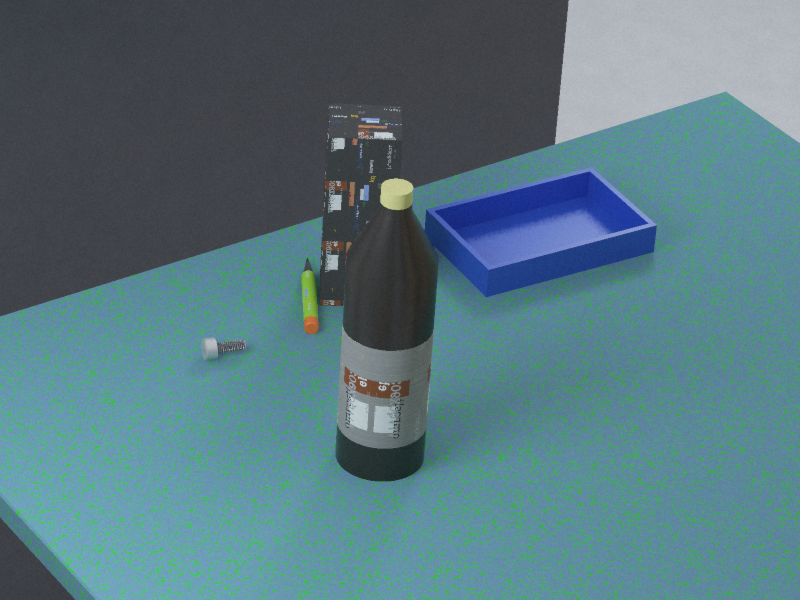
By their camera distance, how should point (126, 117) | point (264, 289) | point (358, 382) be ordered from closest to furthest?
point (358, 382)
point (264, 289)
point (126, 117)

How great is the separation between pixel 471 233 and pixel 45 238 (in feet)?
1.790

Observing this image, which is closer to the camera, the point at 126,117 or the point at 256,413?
the point at 256,413

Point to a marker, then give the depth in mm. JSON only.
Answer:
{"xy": [309, 299], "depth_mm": 3463}

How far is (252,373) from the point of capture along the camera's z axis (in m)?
3.370

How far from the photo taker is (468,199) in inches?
142.11

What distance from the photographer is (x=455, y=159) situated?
4.178 meters

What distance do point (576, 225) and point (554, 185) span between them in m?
0.054

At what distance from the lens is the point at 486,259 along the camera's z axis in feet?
11.710

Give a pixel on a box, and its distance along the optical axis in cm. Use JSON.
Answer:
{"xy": [354, 182], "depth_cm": 339.8}

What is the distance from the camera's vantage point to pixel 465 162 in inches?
165.00

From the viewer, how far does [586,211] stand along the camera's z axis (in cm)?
366.3

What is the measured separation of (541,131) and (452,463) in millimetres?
1061

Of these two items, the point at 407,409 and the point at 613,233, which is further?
the point at 613,233

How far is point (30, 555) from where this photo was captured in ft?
13.420

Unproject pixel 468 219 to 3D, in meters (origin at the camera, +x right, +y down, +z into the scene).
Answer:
(0.075, -0.088, 3.618)

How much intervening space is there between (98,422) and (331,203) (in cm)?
34.3

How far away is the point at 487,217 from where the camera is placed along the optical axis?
363.1cm

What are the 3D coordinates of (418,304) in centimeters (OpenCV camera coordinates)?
(1.7, 0.4, 312.4)
